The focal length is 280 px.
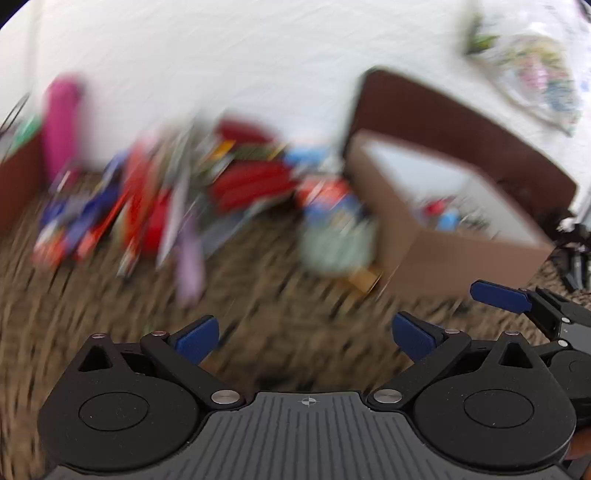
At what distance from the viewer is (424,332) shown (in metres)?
0.103

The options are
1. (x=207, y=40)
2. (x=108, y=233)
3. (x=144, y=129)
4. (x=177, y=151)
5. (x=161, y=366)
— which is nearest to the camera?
(x=161, y=366)

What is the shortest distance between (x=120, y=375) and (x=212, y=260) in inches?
9.86

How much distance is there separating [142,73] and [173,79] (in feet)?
0.195

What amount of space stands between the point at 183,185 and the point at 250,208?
131 millimetres

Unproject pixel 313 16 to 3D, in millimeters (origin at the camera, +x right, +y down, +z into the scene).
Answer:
(11, -369, 317)

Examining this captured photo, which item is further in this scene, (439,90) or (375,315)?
(439,90)

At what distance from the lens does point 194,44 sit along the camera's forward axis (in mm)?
318

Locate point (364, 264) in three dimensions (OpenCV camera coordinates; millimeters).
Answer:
(66, 15, 312)

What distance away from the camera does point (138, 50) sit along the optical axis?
11.70 inches

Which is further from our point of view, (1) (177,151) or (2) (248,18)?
(2) (248,18)

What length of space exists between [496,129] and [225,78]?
55.2cm

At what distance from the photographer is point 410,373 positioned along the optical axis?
7.0 centimetres

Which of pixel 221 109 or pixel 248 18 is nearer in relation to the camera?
pixel 248 18

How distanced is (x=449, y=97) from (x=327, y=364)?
0.499 m

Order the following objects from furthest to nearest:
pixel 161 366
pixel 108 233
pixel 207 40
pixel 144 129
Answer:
pixel 144 129, pixel 207 40, pixel 108 233, pixel 161 366

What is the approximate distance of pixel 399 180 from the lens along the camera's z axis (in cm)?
51.2

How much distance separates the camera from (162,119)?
0.391 meters

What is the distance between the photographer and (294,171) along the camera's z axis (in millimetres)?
341

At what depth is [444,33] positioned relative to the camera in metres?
0.338

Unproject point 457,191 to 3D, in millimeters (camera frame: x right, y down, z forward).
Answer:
(337, -133, 542)

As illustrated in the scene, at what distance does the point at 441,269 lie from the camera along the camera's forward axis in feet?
0.979

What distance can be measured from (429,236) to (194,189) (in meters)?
0.277
